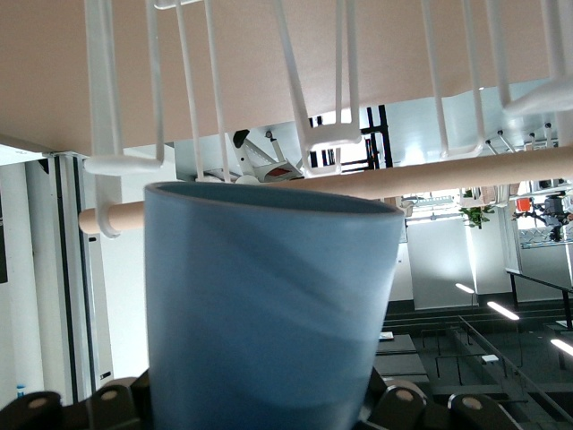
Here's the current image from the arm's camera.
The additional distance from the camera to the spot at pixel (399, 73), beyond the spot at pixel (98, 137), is 29.5 centimeters.
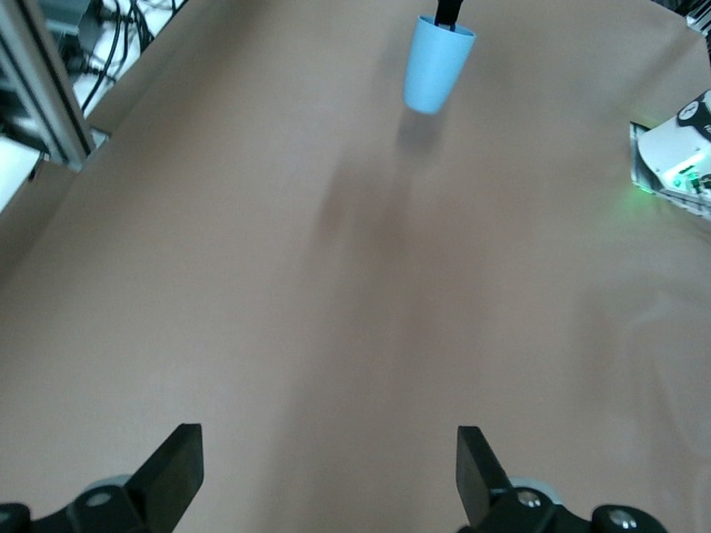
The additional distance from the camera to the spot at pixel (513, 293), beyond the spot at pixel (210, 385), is 17.6 centimeters.
